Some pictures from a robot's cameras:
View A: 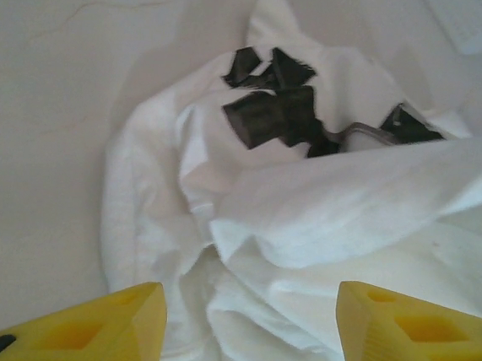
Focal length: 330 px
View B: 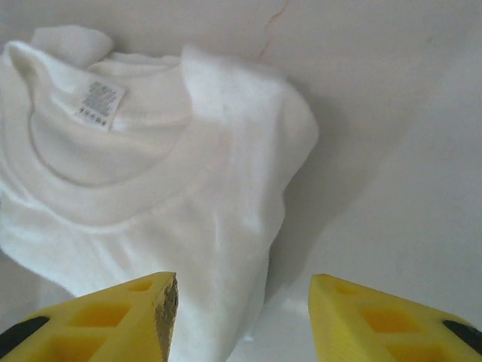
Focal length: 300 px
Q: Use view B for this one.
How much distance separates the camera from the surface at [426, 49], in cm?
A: 12.1 centimetres.
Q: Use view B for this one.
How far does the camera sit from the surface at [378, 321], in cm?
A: 7.3 centimetres.
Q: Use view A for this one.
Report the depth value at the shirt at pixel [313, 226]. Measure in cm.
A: 12.9 centimetres.
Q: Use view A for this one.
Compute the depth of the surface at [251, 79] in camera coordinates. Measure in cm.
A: 26.9 centimetres.
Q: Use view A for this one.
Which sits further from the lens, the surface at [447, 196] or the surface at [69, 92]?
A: The surface at [69, 92].
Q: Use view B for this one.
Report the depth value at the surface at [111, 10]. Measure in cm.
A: 20.4 centimetres.
